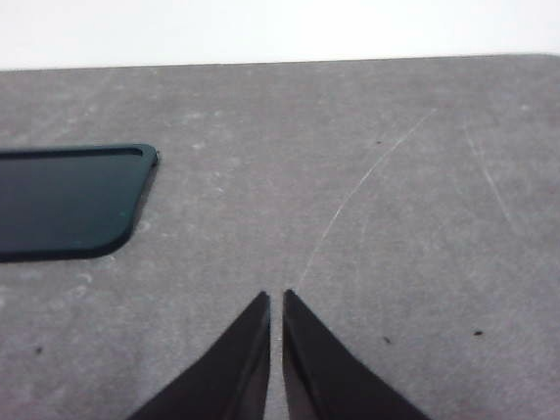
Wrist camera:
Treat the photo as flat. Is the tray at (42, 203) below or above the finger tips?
above
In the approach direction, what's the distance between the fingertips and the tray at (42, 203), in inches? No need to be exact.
9 in
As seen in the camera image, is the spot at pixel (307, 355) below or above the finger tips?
below
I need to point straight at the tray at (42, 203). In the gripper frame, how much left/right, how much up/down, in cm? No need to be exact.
left: 19 cm, down: 6 cm
